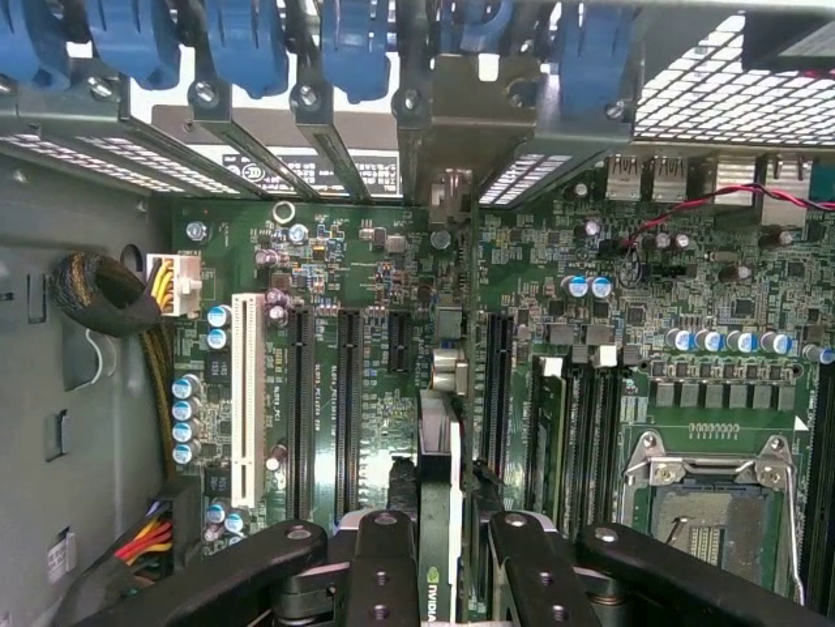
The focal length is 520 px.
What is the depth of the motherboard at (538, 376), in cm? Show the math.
Actual size ≈ 27.3 cm
Endpoints: (175, 350), (816, 397)
Apparent size = √((816 - 175)² + (397 - 350)²) = 643 px
Distance from the camera = focal length × actual size / apparent size = 520 × 27.3 / 643 = 22.1 cm
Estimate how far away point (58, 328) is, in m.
0.155
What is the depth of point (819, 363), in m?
0.217
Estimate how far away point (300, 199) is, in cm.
20.9
